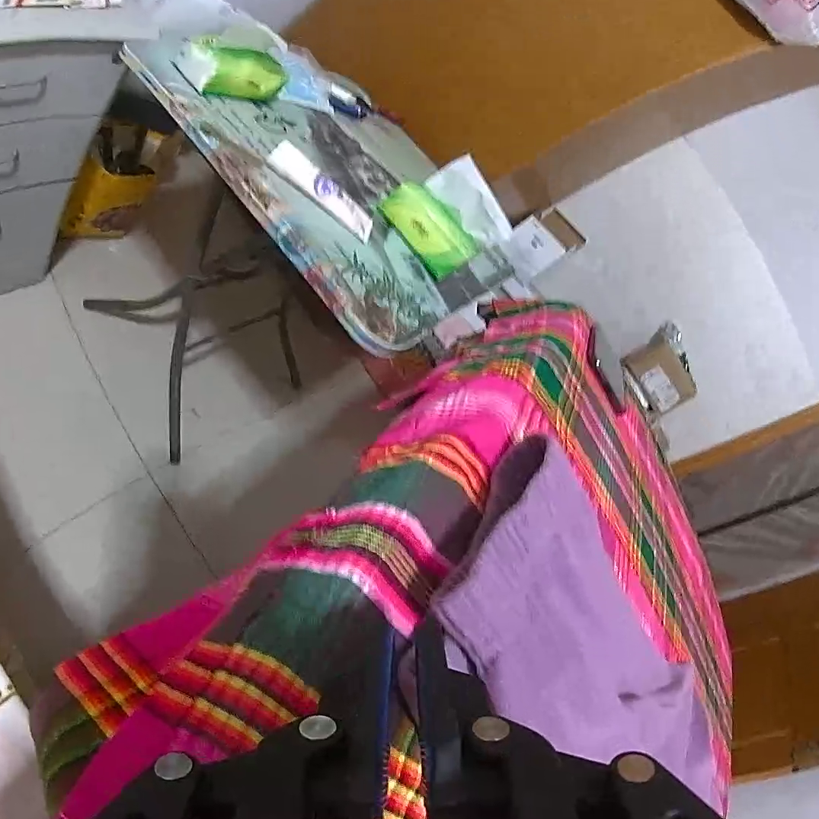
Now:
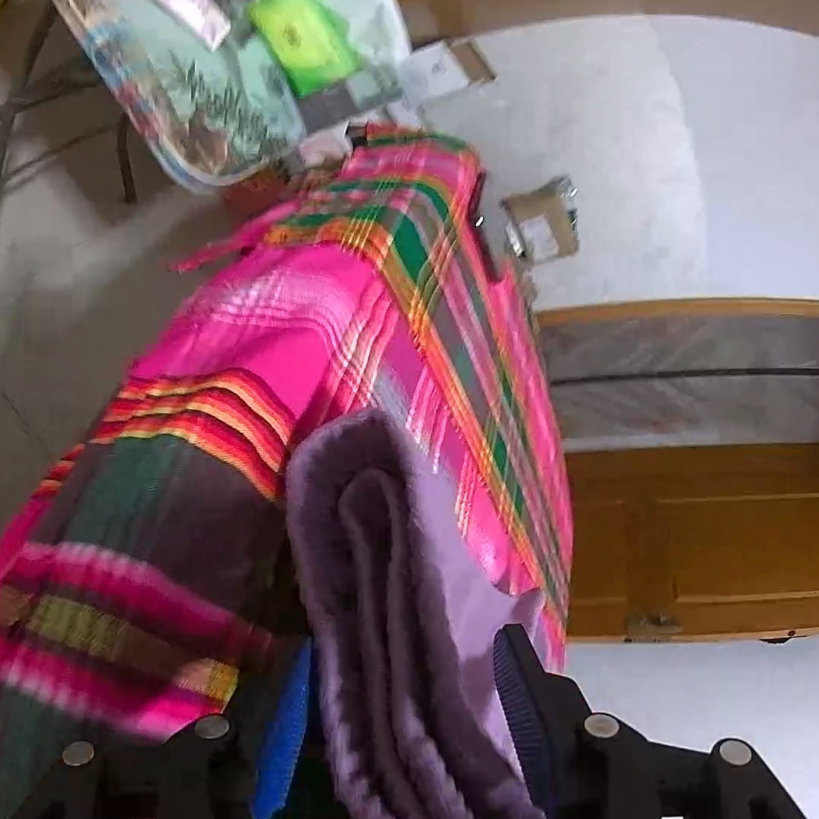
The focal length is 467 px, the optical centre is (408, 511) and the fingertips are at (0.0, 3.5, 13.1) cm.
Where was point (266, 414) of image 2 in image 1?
[472, 459]
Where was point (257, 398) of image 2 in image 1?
[466, 450]
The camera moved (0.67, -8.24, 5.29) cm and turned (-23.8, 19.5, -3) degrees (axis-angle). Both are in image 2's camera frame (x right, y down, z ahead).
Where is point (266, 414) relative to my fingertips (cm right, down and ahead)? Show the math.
Same point in image 1: (472, 459)
Lens distortion: small
Without the rotation = (472, 459) rotated by (23.8, -19.5, 3) degrees = (315, 235)
Shift in y = 235 - 414 = -179 px
Pixels from centre = 235 - 511 = -276 px
Depth = (focal length · move down - pixels from centre · move ahead) / shift = (467 · (-8.24) - (-276) · 5.29) / (-179) = (-3848.08 - (-1460.04)) / (-179) = -2388.04 / (-179) = 13.3 cm
Right of the camera ≈ -4.3 cm
Down from the camera ≈ -2.9 cm
Offset = (right, down, depth) - fingertips = (-4.3, -2.9, 13.3) - (0.0, 3.5, 13.1) = (-4.3, -6.4, 0.2) cm
Between the fingers? no
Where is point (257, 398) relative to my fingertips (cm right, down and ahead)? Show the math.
Same point in image 1: (466, 450)
Lens distortion: small
Without the rotation = (466, 450) rotated by (23.8, -19.5, 3) degrees = (309, 222)
Shift in y = 222 - 398 = -176 px
Pixels from centre = 222 - 511 = -289 px
Depth = (focal length · move down - pixels from centre · move ahead) / shift = (467 · (-8.24) - (-289) · 5.29) / (-176) = (-3848.08 - (-1528.81)) / (-176) = -2319.27 / (-176) = 13.2 cm
Right of the camera ≈ -4.5 cm
Down from the camera ≈ -3.4 cm
Offset = (right, down, depth) - fingertips = (-4.5, -3.4, 13.2) - (0.0, 3.5, 13.1) = (-4.5, -6.9, 0.1) cm
Between the fingers? no
